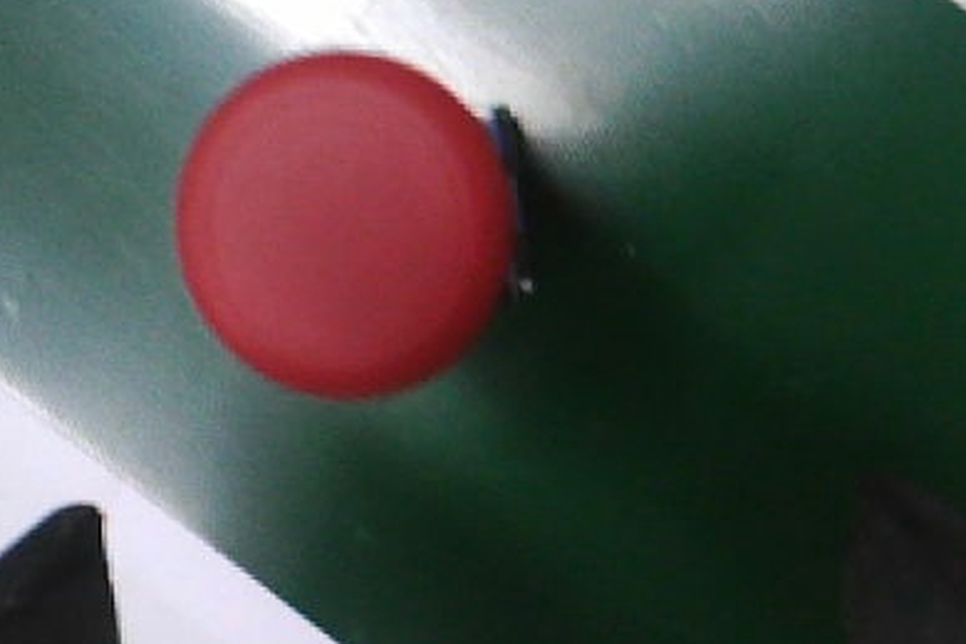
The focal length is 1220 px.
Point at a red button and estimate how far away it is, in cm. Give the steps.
Location: (343, 206)
Endpoints: (344, 53), (344, 397)
Size in the image = 397 - 53 = 344 px
Physical size ≈ 2.8 cm
Distance = focal length * physical size / size in the image = 1220 * 2.8 / 344 = 9.9 cm
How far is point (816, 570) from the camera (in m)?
0.204
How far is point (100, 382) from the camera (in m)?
0.210
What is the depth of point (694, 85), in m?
0.200
